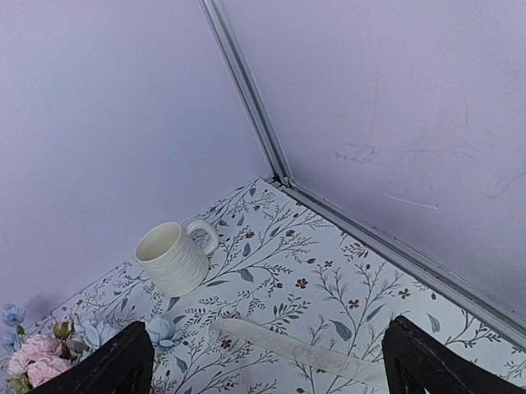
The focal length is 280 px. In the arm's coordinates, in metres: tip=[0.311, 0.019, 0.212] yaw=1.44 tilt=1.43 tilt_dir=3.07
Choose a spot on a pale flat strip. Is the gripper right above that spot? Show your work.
Pale flat strip: pixel (296, 349)
Going straight down, the gripper lands: below the picture
Gap right in the picture ≈ -0.044 m
Gap up in the picture ≈ 0.090 m
Picture right, in the arm's axes = (cos(yaw), sin(yaw)) = (cos(1.44), sin(1.44)) = (0.130, 0.991)
Picture up, in the arm's axes = (-sin(yaw), cos(yaw)) = (-0.991, 0.130)
Move = gap right × picture right + gap up × picture up = -0.044 × (0.130, 0.991) + 0.090 × (-0.991, 0.130) = (-0.095, -0.032) m
Target = tip + move = (0.311, 0.019) + (-0.095, -0.032) = (0.216, -0.013) m
Distance to move = √((-0.095)² + (-0.032)²) = 0.100 m
Lined up (within 0.02 m)? 0.100 ≥ 0.02, so no
